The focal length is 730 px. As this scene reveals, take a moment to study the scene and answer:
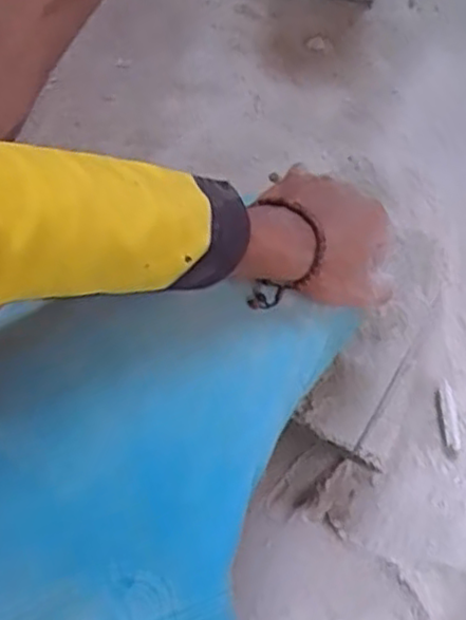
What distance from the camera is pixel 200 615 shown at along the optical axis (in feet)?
1.316

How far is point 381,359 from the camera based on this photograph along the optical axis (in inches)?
23.99

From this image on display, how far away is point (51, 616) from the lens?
399 millimetres

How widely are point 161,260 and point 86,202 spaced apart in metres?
0.060

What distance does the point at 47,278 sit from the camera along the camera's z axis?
1.114 ft

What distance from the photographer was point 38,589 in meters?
0.406

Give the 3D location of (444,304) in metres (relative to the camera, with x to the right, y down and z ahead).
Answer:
(0.207, -0.006, 0.715)

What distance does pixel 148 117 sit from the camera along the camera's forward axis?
0.759m

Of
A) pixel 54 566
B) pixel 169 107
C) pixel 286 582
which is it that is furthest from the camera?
pixel 169 107

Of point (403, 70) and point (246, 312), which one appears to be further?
point (403, 70)

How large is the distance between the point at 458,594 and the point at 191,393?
357 mm

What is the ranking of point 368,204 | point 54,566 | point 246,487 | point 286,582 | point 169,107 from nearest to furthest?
point 54,566 < point 246,487 < point 368,204 < point 286,582 < point 169,107

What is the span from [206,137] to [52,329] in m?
0.384

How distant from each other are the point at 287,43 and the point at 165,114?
0.165m

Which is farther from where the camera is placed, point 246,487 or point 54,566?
point 246,487

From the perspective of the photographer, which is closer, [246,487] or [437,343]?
[246,487]

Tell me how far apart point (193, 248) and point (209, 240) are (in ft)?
0.038

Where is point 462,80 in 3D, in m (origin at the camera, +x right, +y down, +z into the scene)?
(0.252, -0.251, 0.781)

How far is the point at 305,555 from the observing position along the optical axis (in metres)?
0.667

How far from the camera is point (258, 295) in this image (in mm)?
476

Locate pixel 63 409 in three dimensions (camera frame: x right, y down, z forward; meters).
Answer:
(-0.097, 0.056, 0.429)

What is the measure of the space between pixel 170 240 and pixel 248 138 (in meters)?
0.418

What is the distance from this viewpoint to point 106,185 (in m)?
0.343
